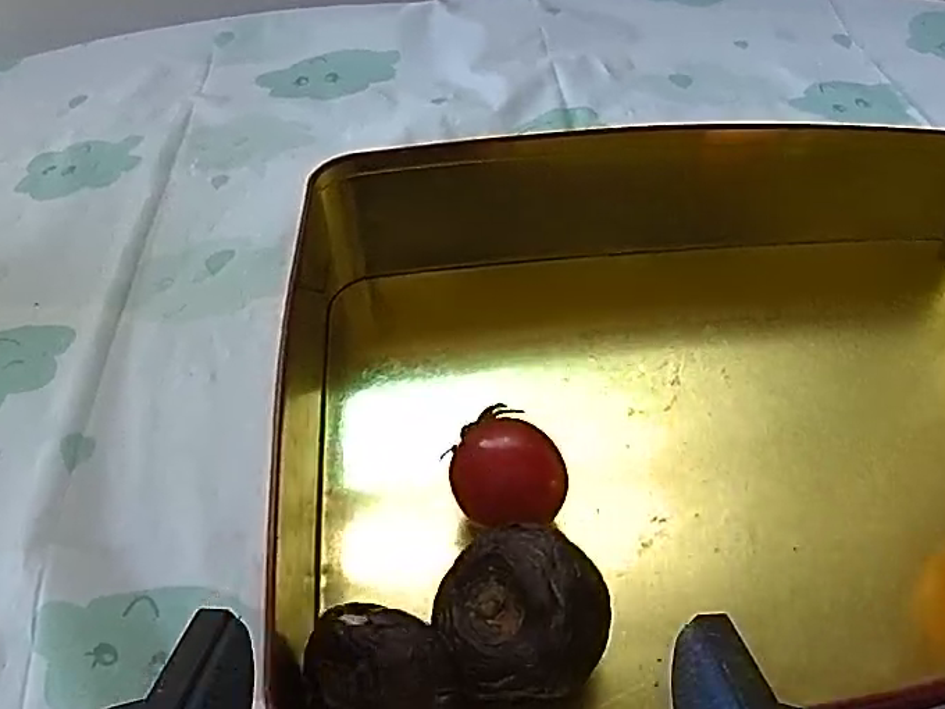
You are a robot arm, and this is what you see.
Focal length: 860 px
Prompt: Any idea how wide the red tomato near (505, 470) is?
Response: 2.8 centimetres

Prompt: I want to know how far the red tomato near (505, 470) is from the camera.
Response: 19.7 centimetres

